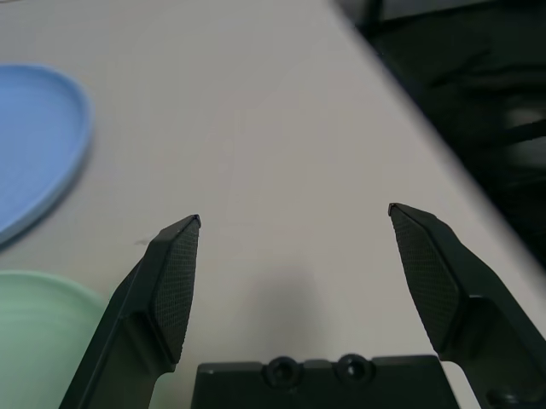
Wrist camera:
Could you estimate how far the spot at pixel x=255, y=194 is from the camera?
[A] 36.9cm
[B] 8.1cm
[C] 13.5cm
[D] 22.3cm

[D]

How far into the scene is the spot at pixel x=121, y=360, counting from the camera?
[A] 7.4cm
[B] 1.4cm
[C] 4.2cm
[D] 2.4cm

[A]

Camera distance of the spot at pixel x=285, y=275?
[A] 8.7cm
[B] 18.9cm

[B]

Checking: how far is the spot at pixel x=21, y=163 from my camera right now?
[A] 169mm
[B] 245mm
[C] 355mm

[B]

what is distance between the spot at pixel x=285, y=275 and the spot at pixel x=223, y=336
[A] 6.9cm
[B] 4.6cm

[B]

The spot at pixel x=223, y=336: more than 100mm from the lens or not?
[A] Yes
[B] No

[A]

